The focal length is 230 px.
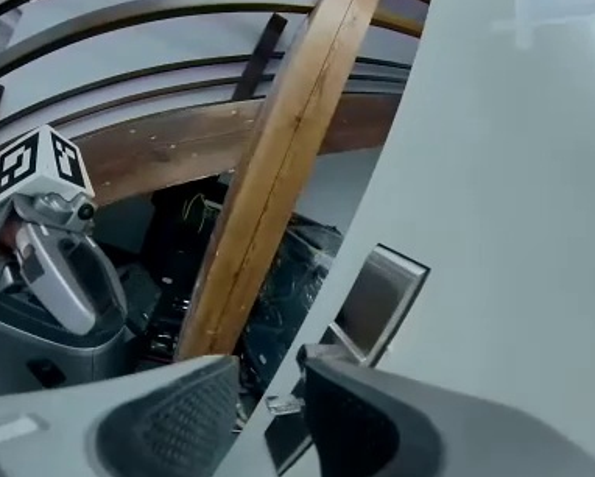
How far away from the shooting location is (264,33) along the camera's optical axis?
1.475m

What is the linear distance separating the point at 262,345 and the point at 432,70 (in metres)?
1.149

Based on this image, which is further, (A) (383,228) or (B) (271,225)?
(B) (271,225)

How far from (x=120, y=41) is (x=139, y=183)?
1.529 m

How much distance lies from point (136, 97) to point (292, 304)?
169.9 cm

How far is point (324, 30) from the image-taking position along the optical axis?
18.71 inches

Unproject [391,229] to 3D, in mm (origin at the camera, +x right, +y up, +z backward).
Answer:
(101, 9, -247)

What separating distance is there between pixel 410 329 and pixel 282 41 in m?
2.156

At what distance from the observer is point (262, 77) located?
161.8 cm

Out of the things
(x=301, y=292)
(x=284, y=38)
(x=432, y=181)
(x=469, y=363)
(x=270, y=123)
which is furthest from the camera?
(x=284, y=38)

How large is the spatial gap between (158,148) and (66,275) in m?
0.507

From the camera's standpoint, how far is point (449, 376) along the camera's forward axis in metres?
0.147

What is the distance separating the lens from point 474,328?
0.478 feet

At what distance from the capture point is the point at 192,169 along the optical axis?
22.60 inches

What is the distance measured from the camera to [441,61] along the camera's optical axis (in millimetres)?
234

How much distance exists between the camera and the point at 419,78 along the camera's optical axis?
26.3 cm

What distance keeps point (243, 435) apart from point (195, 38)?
6.966ft

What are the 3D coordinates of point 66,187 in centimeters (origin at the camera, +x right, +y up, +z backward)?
(-19.8, 4.5, -14.5)

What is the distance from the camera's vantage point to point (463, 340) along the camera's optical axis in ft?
0.489

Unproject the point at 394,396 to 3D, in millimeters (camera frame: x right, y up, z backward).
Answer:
(33, -51, -67)

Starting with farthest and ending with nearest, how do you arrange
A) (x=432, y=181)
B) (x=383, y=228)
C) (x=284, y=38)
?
(x=284, y=38) > (x=383, y=228) > (x=432, y=181)

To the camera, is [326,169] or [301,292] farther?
[326,169]

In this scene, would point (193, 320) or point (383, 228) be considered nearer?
point (383, 228)
